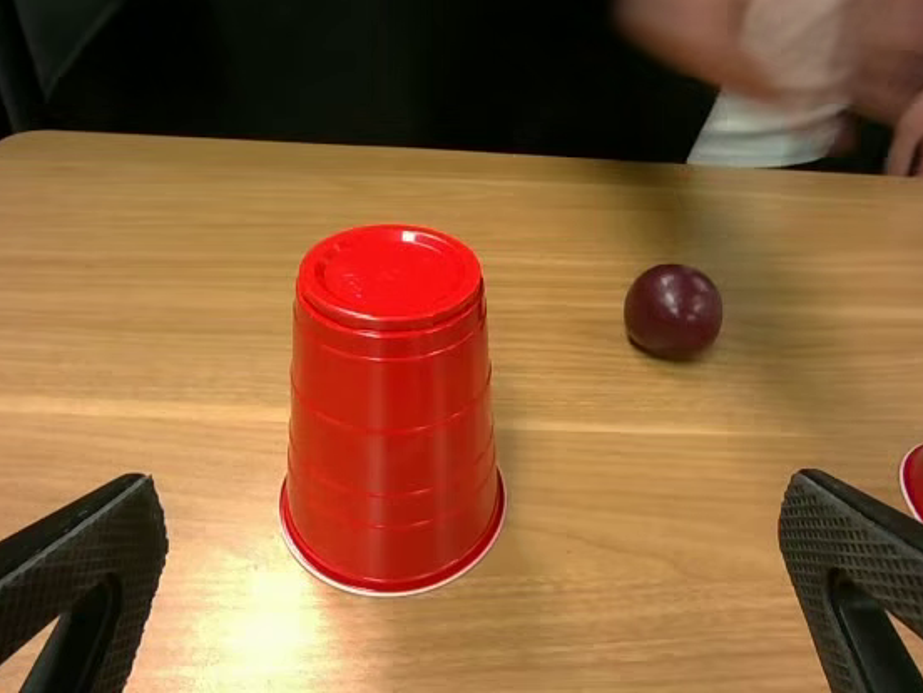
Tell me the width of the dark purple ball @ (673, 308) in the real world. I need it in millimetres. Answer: 52 millimeters.
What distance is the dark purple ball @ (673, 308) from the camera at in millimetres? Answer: 349 millimeters.
